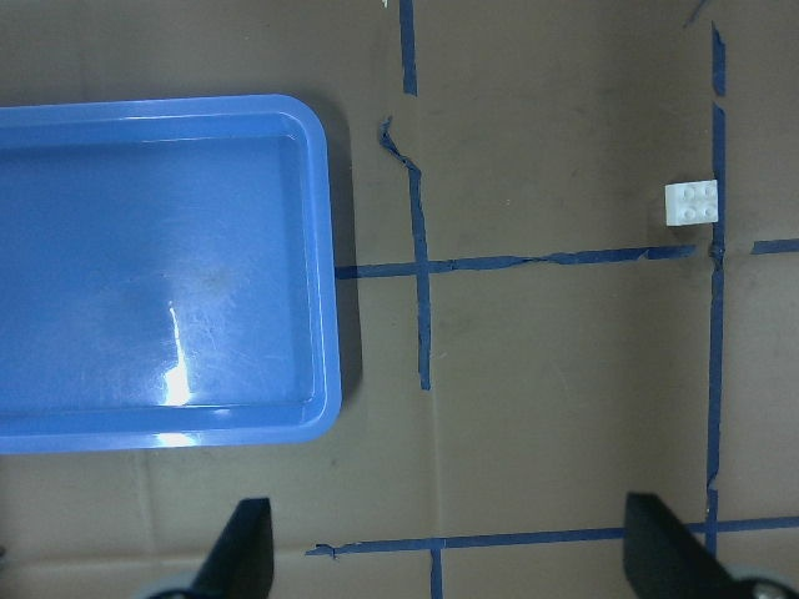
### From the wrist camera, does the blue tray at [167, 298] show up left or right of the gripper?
Left.

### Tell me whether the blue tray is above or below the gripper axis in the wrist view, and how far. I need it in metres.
0.030 m up.

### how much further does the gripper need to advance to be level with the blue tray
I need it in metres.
0.313 m.

